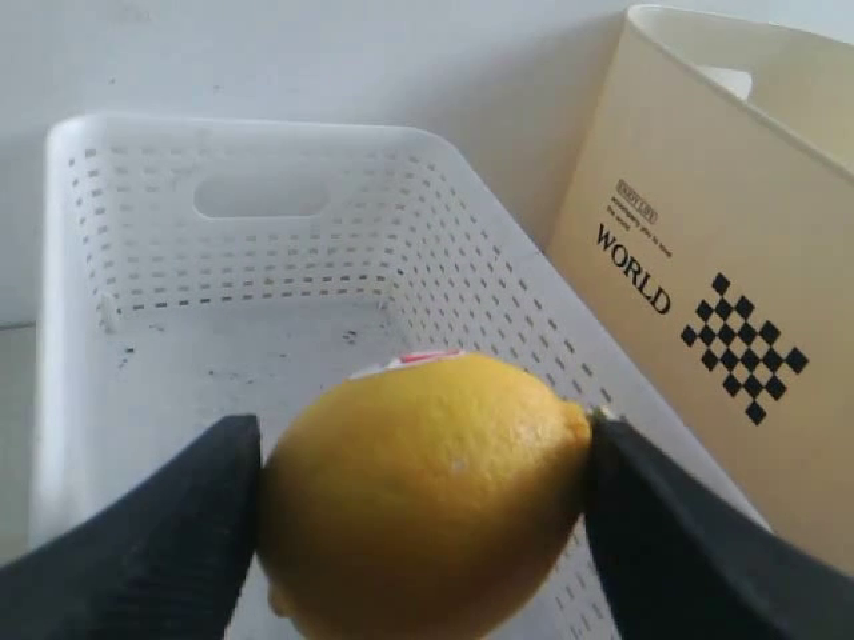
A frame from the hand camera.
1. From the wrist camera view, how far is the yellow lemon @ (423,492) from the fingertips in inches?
1.0 inches
